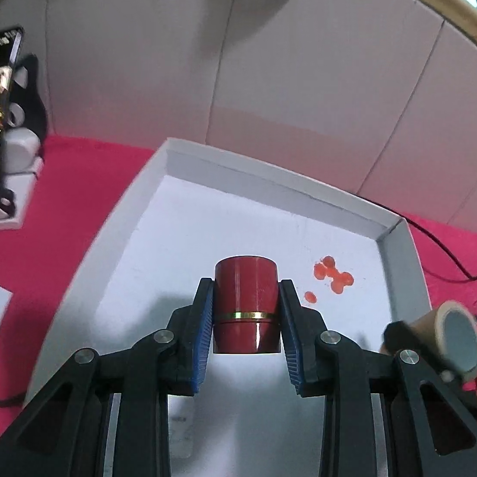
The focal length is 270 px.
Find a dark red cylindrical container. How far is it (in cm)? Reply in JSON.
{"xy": [246, 322], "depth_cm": 9.5}
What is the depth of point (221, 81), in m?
0.222
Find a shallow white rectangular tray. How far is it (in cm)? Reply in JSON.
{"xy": [198, 205], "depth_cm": 23.4}
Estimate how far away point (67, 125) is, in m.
0.248
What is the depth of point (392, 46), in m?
0.180
